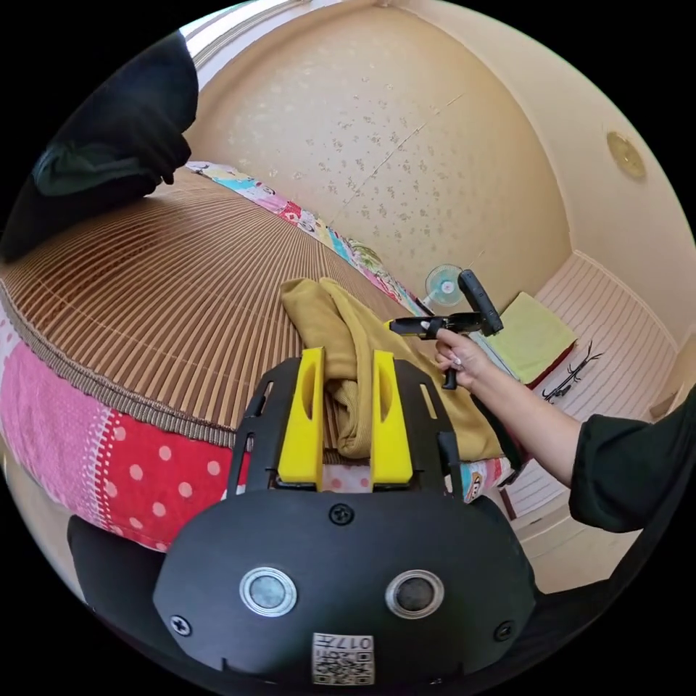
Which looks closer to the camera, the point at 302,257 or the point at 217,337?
the point at 217,337

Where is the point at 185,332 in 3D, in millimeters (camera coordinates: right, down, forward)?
(-178, -24, 178)

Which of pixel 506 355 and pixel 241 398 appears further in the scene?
pixel 506 355

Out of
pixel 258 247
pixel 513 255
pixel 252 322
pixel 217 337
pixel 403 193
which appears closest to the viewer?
pixel 217 337

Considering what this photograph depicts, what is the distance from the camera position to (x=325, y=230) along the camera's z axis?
149.0cm

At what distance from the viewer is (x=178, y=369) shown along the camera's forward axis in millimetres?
148

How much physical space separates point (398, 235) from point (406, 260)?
0.311m

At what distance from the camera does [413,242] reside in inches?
78.85

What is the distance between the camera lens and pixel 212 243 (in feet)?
1.104

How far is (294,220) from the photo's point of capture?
1035 mm

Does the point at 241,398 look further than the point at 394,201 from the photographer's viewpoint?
No

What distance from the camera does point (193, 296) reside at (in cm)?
21.8

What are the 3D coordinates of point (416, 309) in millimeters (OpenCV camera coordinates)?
(597, -418, 1803)

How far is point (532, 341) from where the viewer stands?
2.303m

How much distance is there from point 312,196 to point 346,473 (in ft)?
6.951

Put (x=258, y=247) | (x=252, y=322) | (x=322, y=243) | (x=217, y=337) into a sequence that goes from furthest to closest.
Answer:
(x=322, y=243) → (x=258, y=247) → (x=252, y=322) → (x=217, y=337)

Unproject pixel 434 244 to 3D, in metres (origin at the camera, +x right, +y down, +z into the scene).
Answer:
(0.952, -1.259, 2.043)

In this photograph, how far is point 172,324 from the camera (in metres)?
0.170

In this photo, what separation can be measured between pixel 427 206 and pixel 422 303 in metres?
1.070

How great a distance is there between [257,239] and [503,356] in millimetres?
3316

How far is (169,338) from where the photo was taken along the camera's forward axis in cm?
15.9

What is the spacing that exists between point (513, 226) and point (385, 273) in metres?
2.146

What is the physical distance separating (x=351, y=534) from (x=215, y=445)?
0.143 m
